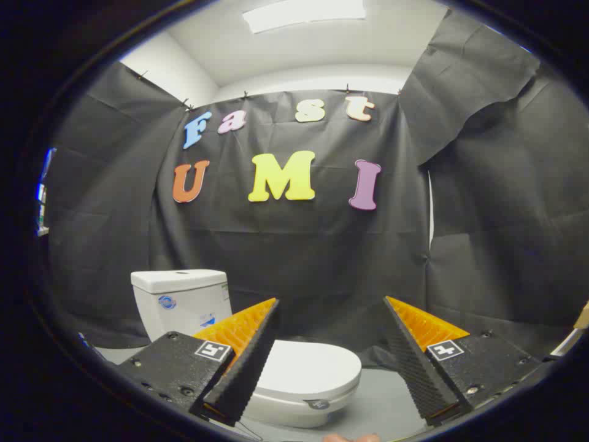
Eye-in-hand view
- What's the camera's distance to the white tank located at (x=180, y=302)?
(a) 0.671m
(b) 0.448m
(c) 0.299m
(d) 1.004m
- b
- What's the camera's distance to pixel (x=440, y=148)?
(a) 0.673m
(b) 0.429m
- a
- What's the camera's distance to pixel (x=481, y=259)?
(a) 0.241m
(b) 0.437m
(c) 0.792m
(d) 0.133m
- b
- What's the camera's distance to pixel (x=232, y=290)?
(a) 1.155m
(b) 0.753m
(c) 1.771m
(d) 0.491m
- a
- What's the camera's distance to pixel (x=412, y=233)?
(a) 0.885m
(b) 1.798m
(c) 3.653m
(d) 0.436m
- a
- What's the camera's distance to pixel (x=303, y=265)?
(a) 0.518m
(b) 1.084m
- b
